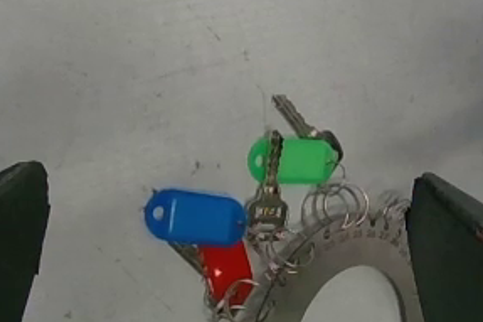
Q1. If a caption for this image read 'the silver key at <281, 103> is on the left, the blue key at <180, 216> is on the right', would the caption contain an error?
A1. yes

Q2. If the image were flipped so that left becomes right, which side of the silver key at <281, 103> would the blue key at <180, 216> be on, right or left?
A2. right

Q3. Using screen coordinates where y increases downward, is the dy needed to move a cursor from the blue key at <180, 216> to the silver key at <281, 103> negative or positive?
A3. negative

